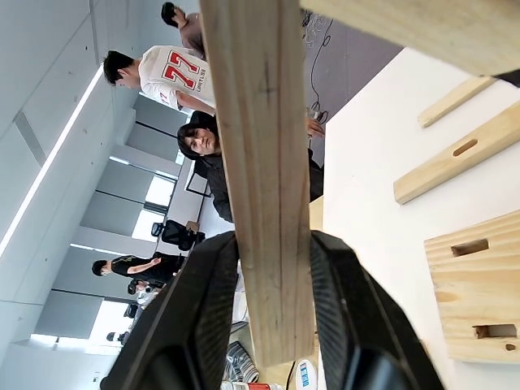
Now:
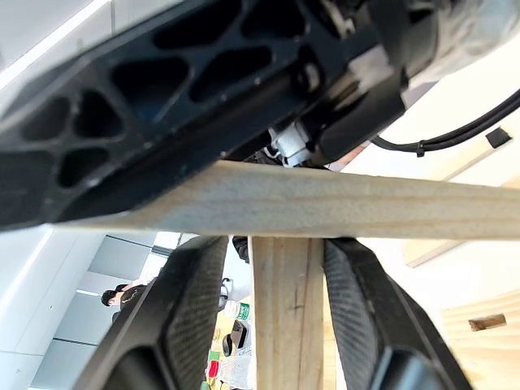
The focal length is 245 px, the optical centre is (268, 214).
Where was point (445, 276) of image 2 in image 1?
[432, 210]
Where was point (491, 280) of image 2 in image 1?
[477, 210]
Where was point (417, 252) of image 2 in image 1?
[407, 188]
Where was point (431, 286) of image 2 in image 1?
[417, 220]
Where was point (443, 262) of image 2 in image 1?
[432, 196]
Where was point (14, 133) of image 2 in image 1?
out of view
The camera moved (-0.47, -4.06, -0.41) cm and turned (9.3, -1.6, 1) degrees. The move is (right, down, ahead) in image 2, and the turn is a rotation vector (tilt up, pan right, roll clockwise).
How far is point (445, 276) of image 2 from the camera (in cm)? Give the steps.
Same point in image 1: (432, 210)
Lens distortion: small
Corrected for the turn = (432, 210) rotated by (-9.3, 1.6, -1) degrees = (444, 247)
Shift in y = 247 - 276 = -29 px
Pixels from centre = 247 - 214 = 33 px
Depth = (focal length * move down - pixels from centre * move ahead) / shift = (245 * (-4.06) - 33 * (-0.41)) / (-29) = (-994.7 - (-13.53)) / (-29) = -981.17 / (-29) = 33.8 cm
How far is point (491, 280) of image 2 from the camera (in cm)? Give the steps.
Same point in image 1: (477, 210)
Lens distortion: small
Corrected for the turn = (477, 210) rotated by (-9.3, 1.6, -1) degrees = (491, 247)
Shift in y = 247 - 280 = -33 px
Pixels from centre = 247 - 214 = 33 px
Depth = (focal length * move down - pixels from centre * move ahead) / shift = (245 * (-4.06) - 33 * (-0.41)) / (-33) = (-994.7 - (-13.53)) / (-33) = -981.17 / (-33) = 29.7 cm
